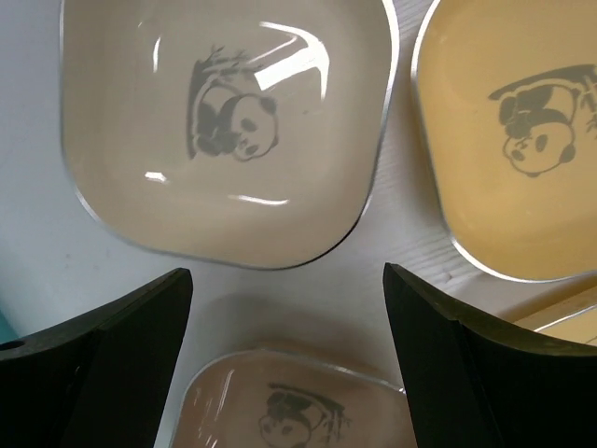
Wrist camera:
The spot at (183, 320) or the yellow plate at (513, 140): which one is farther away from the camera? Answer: The yellow plate at (513, 140).
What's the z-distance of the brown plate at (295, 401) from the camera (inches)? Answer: Roughly 9.1 in.
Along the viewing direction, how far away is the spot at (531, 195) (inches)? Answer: Roughly 7.5 in.
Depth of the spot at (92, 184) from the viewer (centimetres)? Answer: Roughly 20.6 cm.
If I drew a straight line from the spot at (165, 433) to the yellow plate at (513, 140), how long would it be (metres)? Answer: Roughly 0.276 m.
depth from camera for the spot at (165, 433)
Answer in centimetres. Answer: Roughly 24.5 cm.
